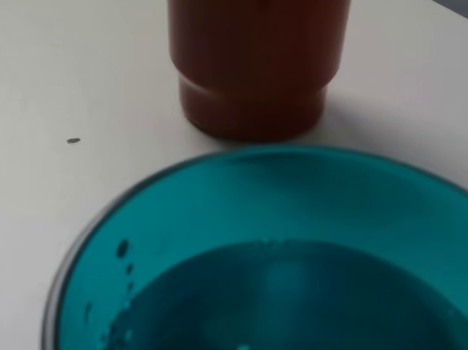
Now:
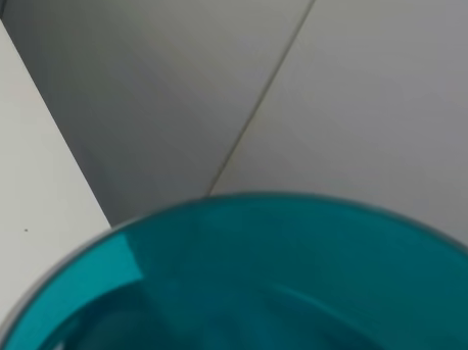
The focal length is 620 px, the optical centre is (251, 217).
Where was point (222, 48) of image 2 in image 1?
out of view
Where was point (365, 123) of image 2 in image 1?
out of view
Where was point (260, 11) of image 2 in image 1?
out of view
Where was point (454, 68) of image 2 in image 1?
out of view
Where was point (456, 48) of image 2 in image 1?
out of view
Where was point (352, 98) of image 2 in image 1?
out of view
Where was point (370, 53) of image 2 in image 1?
out of view
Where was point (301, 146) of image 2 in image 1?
out of view
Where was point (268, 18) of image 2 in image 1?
out of view
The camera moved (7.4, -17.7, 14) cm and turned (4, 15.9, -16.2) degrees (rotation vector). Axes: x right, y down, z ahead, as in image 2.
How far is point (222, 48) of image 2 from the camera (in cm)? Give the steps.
In image 1: out of view, so can't triangulate
Depth by eye ≈ 41.3 cm
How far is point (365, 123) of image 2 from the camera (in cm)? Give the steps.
In image 1: out of view, so can't triangulate
Depth by eye ≈ 34.2 cm
